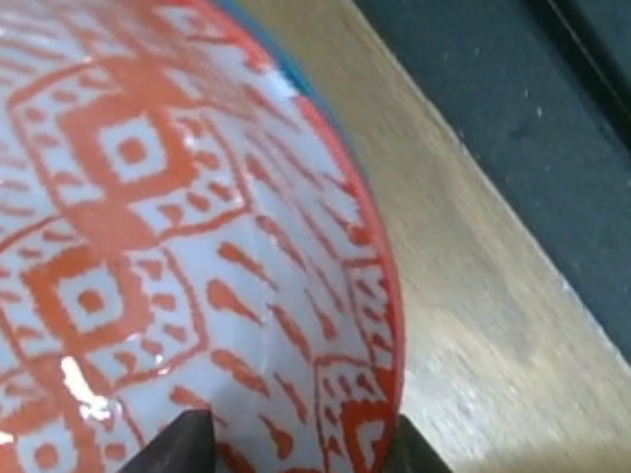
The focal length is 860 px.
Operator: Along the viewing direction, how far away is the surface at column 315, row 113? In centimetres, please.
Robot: ~11.0 centimetres.
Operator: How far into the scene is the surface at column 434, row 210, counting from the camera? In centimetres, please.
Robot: ~18.0 centimetres.
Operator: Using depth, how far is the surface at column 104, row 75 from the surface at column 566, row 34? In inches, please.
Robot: ~3.7 inches.
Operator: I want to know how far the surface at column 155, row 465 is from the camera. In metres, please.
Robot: ~0.113 metres.
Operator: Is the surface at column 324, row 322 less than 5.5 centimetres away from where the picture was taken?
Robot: No.
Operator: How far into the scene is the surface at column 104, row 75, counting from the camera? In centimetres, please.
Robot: ~12.9 centimetres.
